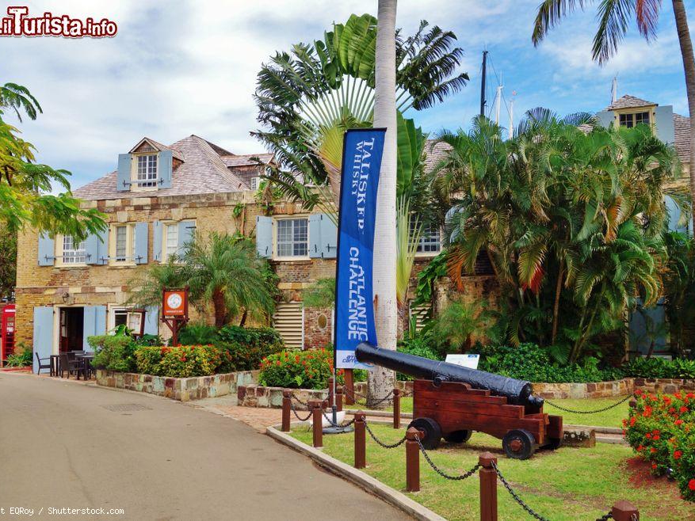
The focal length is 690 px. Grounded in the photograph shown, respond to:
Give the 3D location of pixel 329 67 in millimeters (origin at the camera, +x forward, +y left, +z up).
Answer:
(16940, 449, 4755)

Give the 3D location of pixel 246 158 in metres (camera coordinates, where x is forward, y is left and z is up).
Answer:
(29.27, 4.28, 4.33)

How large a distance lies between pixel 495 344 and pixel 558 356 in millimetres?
1449

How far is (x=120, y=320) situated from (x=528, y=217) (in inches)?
608

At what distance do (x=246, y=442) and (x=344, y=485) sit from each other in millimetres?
3319

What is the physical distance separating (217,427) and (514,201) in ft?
26.9

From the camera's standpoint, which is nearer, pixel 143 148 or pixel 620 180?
pixel 620 180

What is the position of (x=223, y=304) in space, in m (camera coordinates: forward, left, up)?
(19.64, 3.55, -1.26)

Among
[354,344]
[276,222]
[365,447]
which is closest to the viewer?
[365,447]

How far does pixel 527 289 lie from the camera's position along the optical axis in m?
16.7

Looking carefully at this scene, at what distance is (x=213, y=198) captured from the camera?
2345 centimetres

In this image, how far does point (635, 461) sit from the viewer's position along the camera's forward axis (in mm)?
8575

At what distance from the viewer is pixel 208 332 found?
1910 centimetres

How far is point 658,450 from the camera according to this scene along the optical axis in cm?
747

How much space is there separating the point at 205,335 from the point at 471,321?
742 cm

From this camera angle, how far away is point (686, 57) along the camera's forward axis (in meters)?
15.8

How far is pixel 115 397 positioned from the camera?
16357 mm

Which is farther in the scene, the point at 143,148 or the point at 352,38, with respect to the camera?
the point at 143,148

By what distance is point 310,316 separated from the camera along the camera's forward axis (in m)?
22.2

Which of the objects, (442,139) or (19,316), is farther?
(19,316)

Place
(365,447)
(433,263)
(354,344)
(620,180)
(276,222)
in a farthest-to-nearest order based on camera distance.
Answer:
(276,222)
(433,263)
(620,180)
(354,344)
(365,447)

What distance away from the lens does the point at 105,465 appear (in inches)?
361

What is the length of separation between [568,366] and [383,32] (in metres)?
8.49
